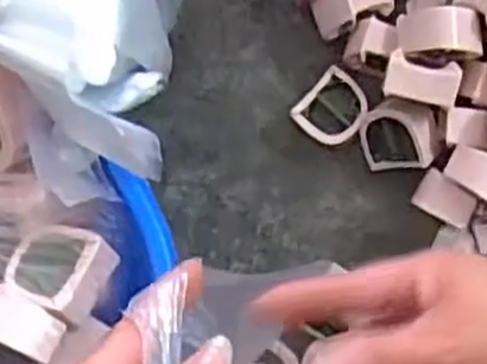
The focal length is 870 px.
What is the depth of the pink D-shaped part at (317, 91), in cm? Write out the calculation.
Endpoints: (356, 82), (307, 135)
Actual size ≈ 4.9 cm
Apparent size = sqrt((356 - 307)^2 + (135 - 82)^2) = 72 px
Depth = focal length * actual size / apparent size = 870 * 4.9 / 72 = 59.2 cm
